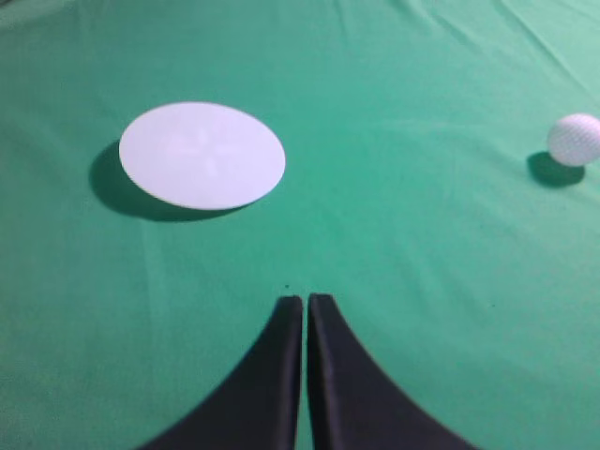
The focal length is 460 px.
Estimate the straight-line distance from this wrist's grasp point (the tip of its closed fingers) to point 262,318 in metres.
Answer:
0.14

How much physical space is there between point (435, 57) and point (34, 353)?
0.44 metres

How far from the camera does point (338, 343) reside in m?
0.09

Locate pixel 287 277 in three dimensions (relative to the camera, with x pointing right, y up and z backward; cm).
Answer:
(-0.7, -4.0, -27.3)

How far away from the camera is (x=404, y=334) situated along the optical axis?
250mm

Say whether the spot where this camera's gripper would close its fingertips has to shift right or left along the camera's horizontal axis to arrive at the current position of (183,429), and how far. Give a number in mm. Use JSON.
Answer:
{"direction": "left", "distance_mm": 18}

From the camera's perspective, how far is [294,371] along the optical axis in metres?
0.08

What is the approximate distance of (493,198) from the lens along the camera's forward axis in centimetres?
33.2

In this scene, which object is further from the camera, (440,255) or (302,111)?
(302,111)

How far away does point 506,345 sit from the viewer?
24.9 cm

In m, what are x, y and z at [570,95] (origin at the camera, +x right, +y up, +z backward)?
(0.257, 0.109, -0.443)

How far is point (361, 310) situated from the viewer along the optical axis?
0.26 m

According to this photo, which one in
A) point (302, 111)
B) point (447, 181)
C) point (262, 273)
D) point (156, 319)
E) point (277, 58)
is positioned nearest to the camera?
point (156, 319)

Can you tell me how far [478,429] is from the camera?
217 mm

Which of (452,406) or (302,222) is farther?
(302,222)

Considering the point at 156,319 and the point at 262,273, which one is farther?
the point at 262,273

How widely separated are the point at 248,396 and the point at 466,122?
14.82 inches

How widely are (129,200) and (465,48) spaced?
392 mm

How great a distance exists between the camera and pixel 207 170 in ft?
1.08

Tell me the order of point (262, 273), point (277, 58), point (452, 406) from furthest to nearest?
1. point (277, 58)
2. point (262, 273)
3. point (452, 406)

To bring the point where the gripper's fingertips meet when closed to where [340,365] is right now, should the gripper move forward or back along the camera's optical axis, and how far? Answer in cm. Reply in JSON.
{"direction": "back", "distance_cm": 3.7}

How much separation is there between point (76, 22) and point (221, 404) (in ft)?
1.76

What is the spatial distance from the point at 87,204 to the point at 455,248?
241 mm

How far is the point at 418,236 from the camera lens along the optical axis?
0.30 m

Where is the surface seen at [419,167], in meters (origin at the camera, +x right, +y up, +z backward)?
(0.092, 0.032, -0.354)

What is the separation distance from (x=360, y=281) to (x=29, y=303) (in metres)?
0.18

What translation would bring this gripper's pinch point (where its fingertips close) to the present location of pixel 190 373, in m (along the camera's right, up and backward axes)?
(-0.056, -0.049, -0.107)
